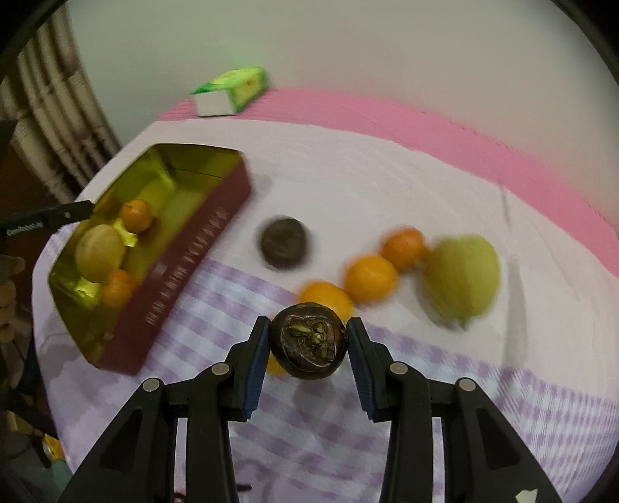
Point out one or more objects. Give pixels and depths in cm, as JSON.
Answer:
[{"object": "mangosteen", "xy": [308, 340], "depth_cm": 10.6}]

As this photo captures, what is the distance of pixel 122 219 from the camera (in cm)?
20.8

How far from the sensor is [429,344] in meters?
0.158

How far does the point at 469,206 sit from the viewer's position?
0.732 feet

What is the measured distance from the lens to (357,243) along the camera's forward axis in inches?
8.07

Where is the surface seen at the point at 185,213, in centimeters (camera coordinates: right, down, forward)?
(-13.6, -5.6, 23.7)

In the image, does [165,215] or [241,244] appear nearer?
[241,244]

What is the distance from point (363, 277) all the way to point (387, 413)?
0.103 metres

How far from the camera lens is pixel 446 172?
25.1 centimetres

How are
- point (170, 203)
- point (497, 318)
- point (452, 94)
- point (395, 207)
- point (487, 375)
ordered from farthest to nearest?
point (452, 94)
point (170, 203)
point (395, 207)
point (497, 318)
point (487, 375)

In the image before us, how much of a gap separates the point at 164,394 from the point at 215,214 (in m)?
0.165

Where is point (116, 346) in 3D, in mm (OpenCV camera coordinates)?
(-142, 62, 126)

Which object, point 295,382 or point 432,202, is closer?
point 295,382

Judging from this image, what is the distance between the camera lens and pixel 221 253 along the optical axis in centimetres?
20.8

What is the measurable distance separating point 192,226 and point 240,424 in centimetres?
15.6

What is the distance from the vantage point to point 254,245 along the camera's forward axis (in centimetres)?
21.0

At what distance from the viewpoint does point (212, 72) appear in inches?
15.55

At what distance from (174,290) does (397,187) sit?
24.3 cm
